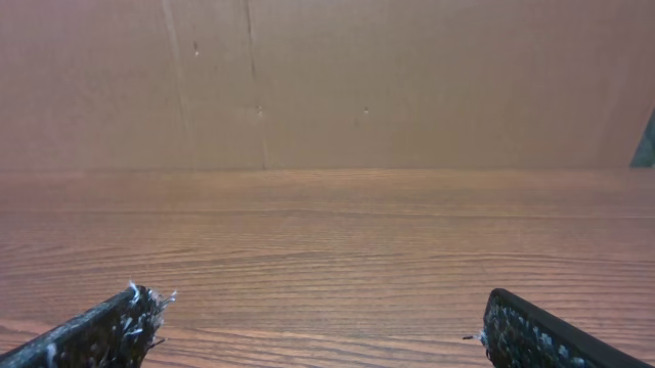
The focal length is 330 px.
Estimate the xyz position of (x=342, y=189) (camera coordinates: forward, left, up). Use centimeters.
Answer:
(55.6, -3.0, -1.2)

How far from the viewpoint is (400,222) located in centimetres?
46.1

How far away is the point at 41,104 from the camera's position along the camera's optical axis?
640 mm

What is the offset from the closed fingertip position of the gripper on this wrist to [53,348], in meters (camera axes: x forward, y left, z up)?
(-0.034, 0.050, 0.004)

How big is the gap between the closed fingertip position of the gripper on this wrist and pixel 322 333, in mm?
230

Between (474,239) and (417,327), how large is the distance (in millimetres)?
167

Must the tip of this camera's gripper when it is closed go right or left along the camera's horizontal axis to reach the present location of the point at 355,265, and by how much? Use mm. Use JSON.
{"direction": "right", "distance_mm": 36}

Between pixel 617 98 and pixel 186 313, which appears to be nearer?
pixel 186 313

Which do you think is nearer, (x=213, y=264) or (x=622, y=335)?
(x=622, y=335)

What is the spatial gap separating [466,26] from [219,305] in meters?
0.528

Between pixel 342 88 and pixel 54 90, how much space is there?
1.788 feet

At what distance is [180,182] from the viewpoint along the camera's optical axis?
61.1 cm

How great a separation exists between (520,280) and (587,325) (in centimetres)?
6.6

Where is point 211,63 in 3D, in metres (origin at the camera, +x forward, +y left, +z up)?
(0.579, 0.198, 0.207)

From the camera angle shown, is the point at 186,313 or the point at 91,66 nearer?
the point at 186,313

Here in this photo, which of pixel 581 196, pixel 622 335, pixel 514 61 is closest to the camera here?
pixel 622 335

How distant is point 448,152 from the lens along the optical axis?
1.997 ft

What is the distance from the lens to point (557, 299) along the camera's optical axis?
1.063ft

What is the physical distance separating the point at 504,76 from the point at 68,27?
2.458ft

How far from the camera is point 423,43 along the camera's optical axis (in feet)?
1.756

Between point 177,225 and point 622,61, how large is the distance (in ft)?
2.387

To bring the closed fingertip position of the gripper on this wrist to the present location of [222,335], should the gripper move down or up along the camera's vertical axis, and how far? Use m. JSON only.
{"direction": "down", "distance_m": 0.106}

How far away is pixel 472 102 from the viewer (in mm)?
567

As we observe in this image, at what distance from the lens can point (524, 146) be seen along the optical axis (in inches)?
23.26

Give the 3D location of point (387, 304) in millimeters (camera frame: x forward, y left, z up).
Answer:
(330, -62, -121)

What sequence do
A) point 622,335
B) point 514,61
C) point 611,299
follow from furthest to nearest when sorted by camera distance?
point 514,61
point 611,299
point 622,335

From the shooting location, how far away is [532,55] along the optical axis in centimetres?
52.7
